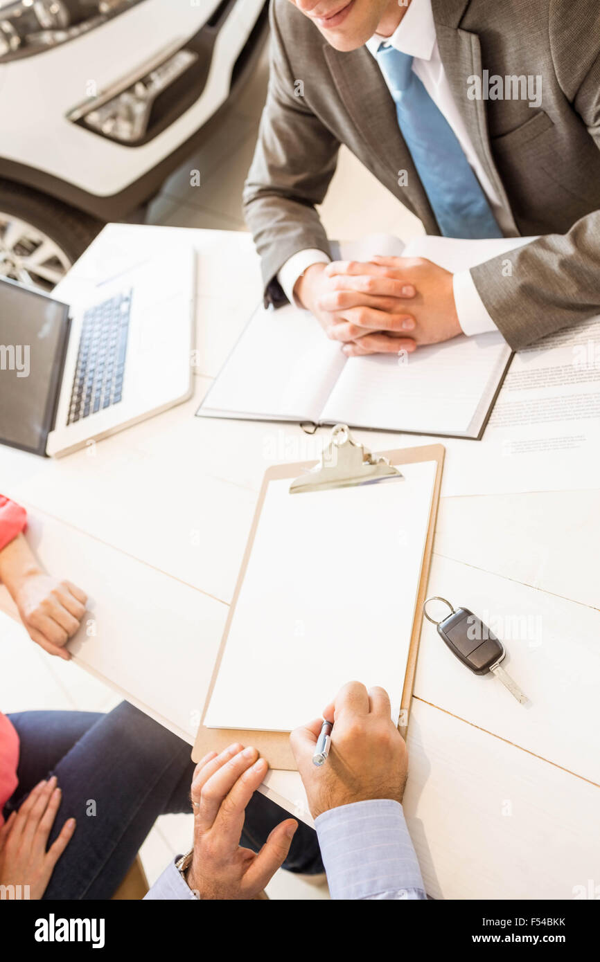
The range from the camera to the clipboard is 990 millimetres.
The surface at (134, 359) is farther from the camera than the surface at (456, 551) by 324 millimetres.
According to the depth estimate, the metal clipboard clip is 979 millimetres from the camera.
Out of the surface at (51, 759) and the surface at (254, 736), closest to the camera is the surface at (254, 736).
